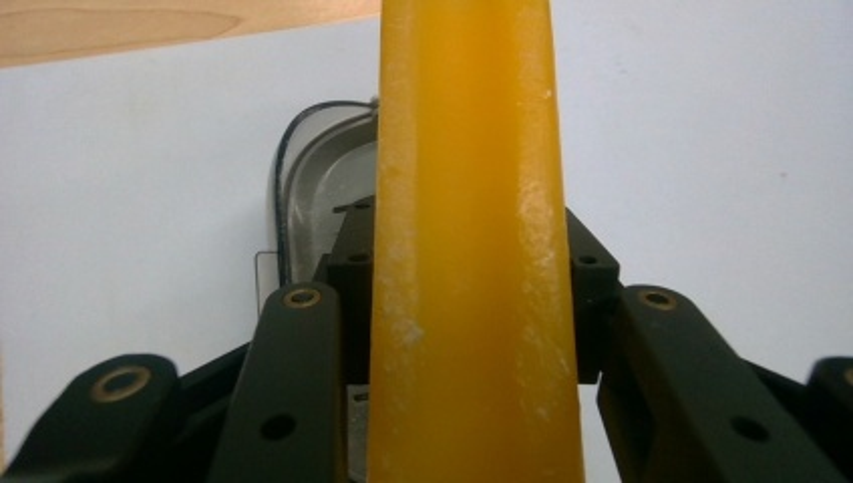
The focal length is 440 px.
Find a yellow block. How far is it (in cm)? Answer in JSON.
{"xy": [475, 415], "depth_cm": 6.8}
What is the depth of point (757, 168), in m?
0.23
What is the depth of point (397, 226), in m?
0.08
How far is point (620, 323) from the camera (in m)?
0.08
